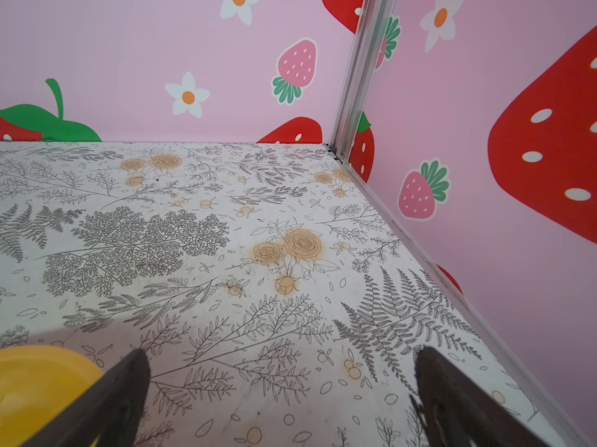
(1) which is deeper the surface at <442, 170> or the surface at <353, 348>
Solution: The surface at <442, 170>
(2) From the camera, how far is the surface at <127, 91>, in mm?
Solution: 376 mm
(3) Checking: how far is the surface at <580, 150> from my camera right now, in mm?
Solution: 224 mm
